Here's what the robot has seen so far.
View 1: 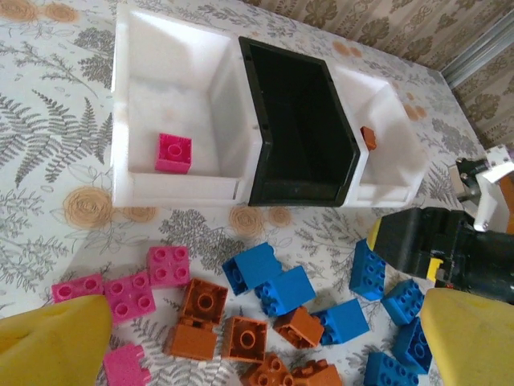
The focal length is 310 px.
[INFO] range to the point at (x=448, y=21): 25.9 inches
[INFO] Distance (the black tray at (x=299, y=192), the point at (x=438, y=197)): 12.3 inches
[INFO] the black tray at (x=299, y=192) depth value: 12.9 inches
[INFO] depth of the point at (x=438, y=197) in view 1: 20.1 inches
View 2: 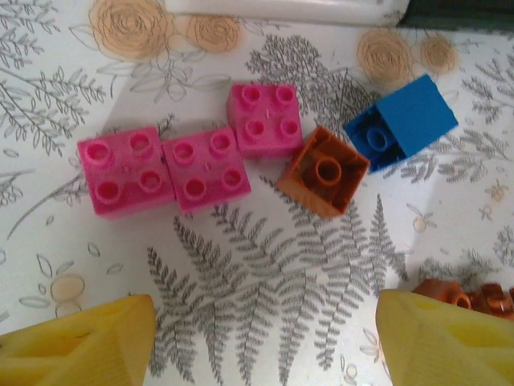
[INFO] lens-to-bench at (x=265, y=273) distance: 6.0 inches
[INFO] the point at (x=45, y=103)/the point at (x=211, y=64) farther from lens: the point at (x=211, y=64)
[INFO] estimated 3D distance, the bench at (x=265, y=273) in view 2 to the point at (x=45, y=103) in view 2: 5.1 inches
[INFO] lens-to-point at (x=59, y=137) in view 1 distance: 11.1 inches
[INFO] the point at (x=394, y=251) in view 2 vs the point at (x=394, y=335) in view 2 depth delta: 3.5 inches
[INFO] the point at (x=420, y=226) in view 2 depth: 7.0 inches
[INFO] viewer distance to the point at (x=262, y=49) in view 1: 13.7 inches
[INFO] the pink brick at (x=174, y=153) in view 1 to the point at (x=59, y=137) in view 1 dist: 4.1 inches
